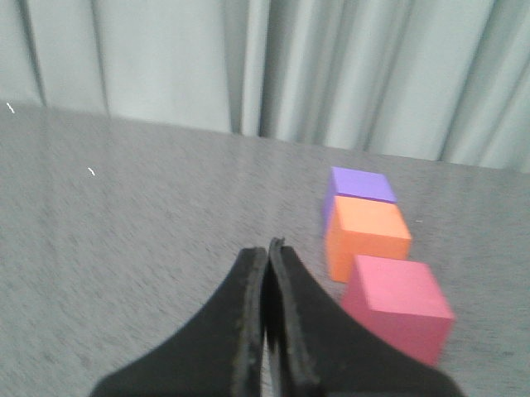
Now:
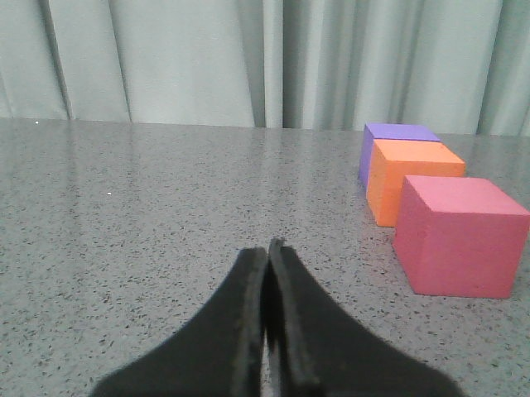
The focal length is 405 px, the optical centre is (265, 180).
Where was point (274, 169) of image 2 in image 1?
[244, 195]
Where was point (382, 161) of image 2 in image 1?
[339, 227]
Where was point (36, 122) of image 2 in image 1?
[8, 105]
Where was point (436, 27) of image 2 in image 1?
[416, 56]
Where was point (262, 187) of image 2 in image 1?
[230, 219]
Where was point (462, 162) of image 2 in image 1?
[408, 237]
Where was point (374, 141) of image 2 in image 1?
[336, 198]
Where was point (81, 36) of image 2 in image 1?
[59, 24]
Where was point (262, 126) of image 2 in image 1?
[238, 131]
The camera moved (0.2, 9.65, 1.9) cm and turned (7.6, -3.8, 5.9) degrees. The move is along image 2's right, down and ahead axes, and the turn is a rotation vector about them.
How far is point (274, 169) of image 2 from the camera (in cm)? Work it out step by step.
In image 1: (244, 195)
Lens distortion: small
Corrected for the turn = (244, 195) rotated by (-7.6, 3.8, -5.9) degrees = (275, 250)
Parallax in y = 250 - 169 = 81 px
Pixels from centre = 250 - 180 = 70 px
Depth = (focal length · move down - pixels from centre · move ahead) / parallax = (405 · 9.65 - 70 · 1.9) / 81 = (3908.25 - 133) / 81 = 3775.25 / 81 = 46.6 cm
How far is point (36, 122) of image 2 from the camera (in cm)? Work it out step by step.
In image 1: (8, 105)
Lens distortion: small
Corrected for the turn = (8, 105) rotated by (-7.6, 3.8, -5.9) degrees = (43, 185)
Parallax in y = 185 - 122 = 63 px
Pixels from centre = 185 - 180 = 5 px
Depth = (focal length · move down - pixels from centre · move ahead) / parallax = (405 · 9.65 - 5 · 1.9) / 63 = (3908.25 - 9.5) / 63 = 3898.75 / 63 = 61.9 cm
